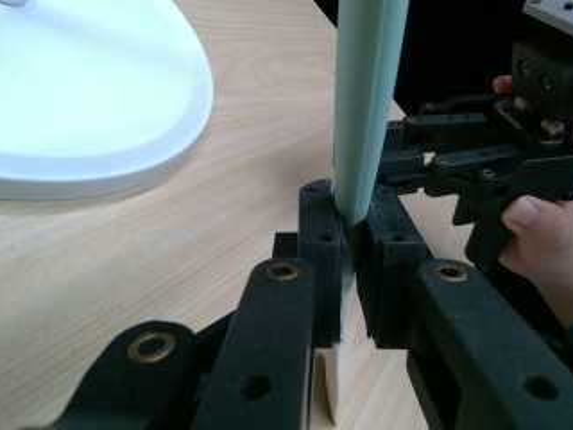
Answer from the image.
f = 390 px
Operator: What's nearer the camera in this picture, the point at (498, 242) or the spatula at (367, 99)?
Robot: The spatula at (367, 99)
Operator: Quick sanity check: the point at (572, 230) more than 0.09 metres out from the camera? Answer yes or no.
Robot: Yes
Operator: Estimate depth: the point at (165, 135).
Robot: 0.199 metres
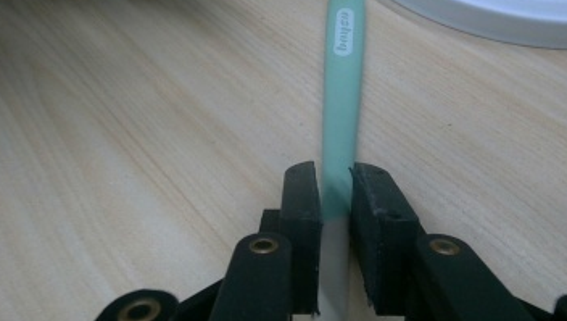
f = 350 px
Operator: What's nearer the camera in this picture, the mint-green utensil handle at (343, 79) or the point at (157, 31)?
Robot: The mint-green utensil handle at (343, 79)
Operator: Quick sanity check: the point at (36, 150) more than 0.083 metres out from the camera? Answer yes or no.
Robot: Yes
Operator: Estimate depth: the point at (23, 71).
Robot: 0.159 metres
